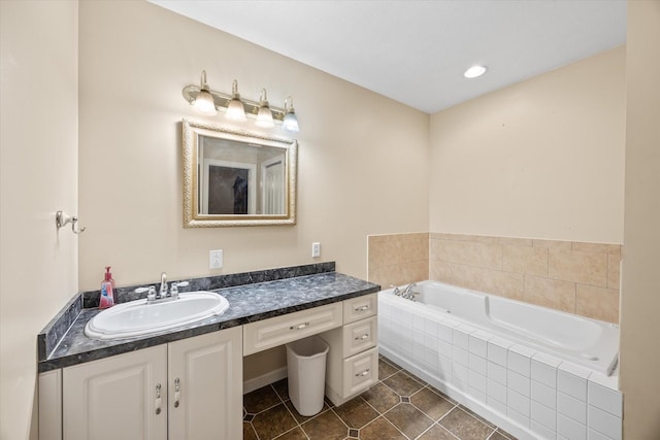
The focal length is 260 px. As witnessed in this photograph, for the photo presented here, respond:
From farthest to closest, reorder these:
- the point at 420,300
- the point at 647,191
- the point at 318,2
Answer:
the point at 420,300, the point at 318,2, the point at 647,191

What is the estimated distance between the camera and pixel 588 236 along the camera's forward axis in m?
2.01

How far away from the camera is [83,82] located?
134cm

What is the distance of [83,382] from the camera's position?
3.13ft

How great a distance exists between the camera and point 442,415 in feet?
5.52

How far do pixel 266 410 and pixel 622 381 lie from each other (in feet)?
6.15

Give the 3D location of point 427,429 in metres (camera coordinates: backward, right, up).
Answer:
(-1.57, 0.58, -1.25)

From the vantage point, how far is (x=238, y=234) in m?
1.81

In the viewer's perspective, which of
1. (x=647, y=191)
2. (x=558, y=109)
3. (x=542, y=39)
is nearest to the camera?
(x=647, y=191)

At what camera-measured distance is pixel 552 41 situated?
71.3 inches

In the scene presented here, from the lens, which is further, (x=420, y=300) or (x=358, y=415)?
(x=420, y=300)

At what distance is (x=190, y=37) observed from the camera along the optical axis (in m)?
1.63

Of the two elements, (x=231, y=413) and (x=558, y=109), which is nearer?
(x=231, y=413)

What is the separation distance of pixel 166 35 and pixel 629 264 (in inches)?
103

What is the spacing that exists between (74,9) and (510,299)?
3.56m

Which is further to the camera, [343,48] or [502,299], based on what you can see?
[502,299]

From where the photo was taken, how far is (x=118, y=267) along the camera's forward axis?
1.43 m

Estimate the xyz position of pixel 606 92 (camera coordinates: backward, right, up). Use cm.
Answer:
(-191, 200, 92)

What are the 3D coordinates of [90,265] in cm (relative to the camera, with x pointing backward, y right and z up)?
(-137, -124, -23)

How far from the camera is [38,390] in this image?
34.8 inches

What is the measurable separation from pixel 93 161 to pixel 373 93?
7.29 feet

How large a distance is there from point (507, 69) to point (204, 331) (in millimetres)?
2810

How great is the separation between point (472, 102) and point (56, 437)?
3.56 m
